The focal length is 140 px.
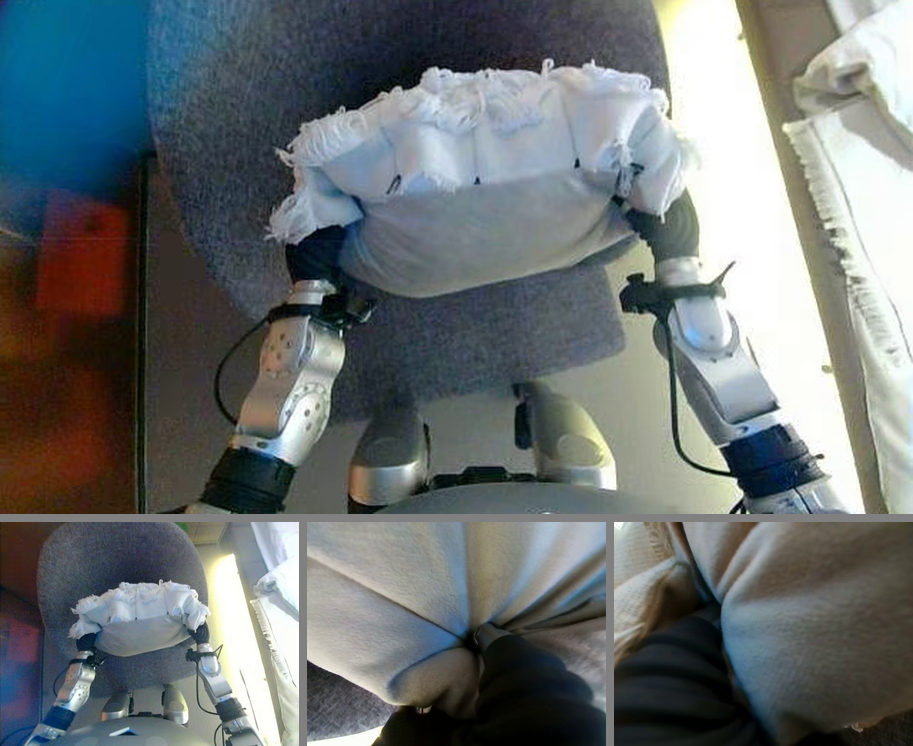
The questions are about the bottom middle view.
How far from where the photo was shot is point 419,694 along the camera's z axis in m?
0.072
